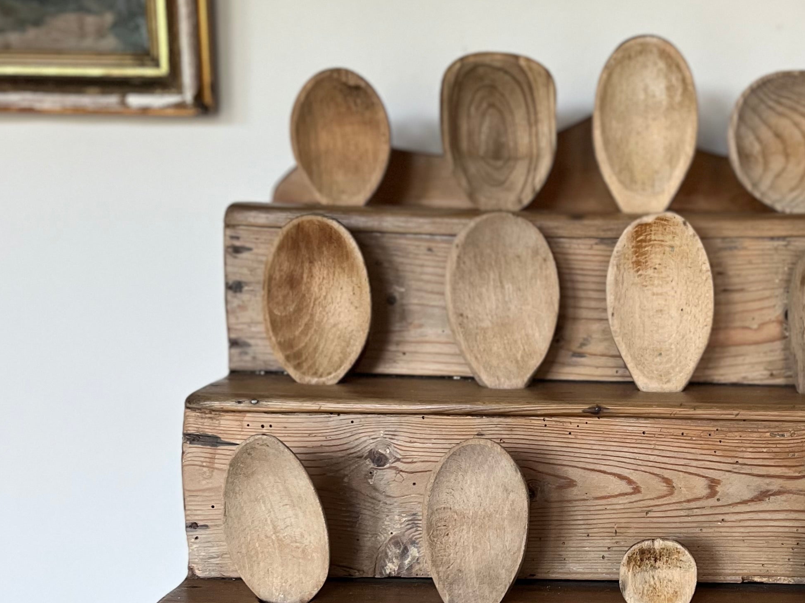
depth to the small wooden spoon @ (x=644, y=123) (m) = 0.844
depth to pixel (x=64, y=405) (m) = 0.925
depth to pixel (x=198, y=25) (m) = 0.866
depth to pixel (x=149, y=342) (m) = 0.919
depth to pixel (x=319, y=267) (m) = 0.802
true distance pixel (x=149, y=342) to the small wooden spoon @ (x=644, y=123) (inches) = 12.4
